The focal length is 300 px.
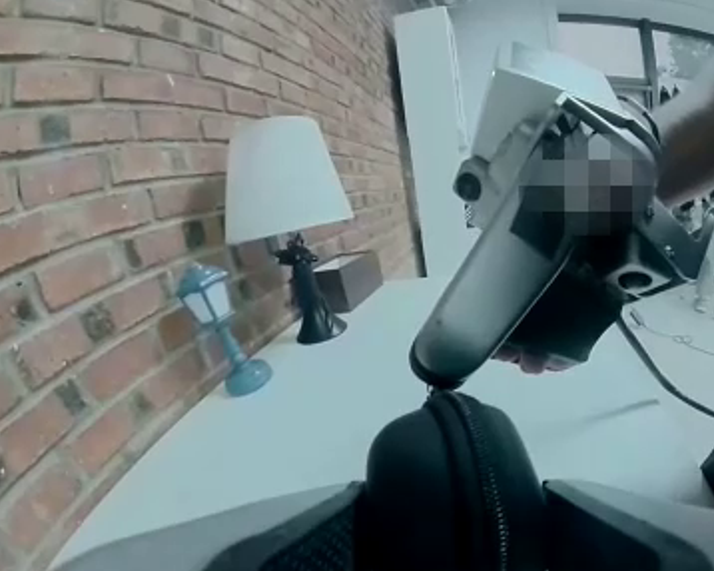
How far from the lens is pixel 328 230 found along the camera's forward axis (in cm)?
88.2

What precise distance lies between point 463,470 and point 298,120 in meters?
0.500

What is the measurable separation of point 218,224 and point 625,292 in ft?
1.902

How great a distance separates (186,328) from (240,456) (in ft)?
0.762

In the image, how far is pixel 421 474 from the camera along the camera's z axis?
86mm

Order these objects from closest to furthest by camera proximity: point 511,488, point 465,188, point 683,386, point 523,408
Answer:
point 511,488
point 465,188
point 523,408
point 683,386

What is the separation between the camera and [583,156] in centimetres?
10.7

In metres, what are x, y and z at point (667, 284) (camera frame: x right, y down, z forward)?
(0.150, -0.007, 0.099)

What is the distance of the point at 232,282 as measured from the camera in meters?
0.556

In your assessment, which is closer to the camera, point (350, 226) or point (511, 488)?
point (511, 488)

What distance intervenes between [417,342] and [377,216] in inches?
45.96

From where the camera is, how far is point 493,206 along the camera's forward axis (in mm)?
160

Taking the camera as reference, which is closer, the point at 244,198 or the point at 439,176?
the point at 244,198

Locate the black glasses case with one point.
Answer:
[451, 522]

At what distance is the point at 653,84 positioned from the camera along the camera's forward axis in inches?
66.57

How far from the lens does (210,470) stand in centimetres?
29.7

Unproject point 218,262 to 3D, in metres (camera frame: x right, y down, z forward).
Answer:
(-0.239, -0.042, 0.534)

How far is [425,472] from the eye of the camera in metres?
0.085
